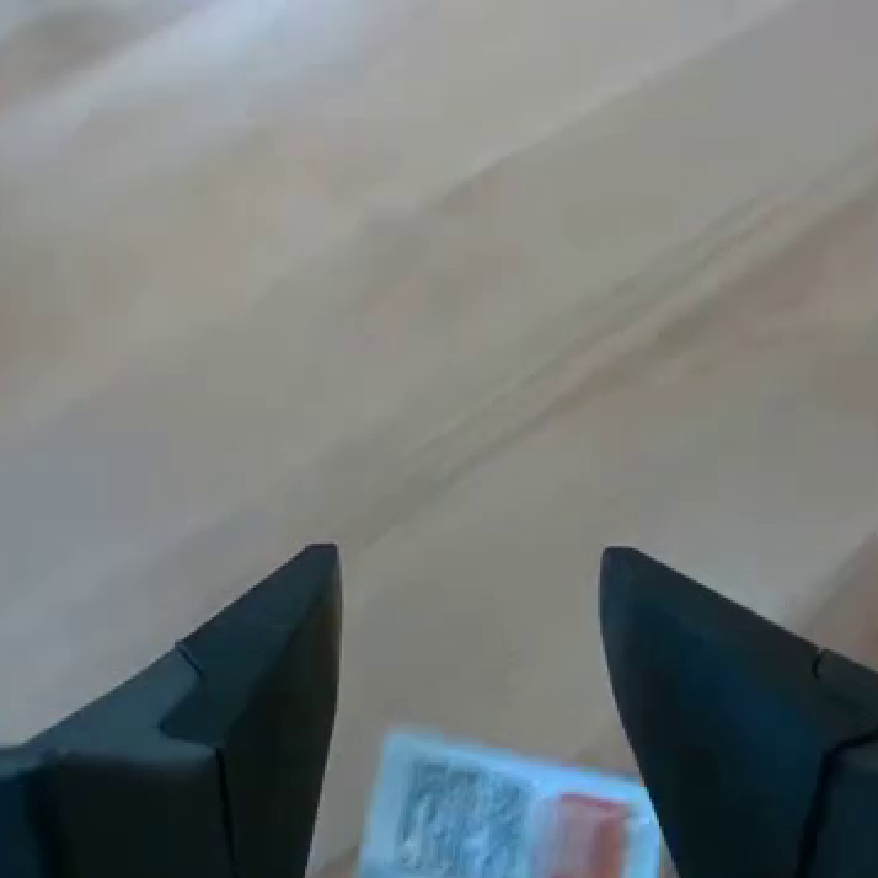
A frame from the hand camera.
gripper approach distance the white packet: 3.9 centimeters
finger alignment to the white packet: Right: 0.7 centimeters, down: 7.8 centimeters
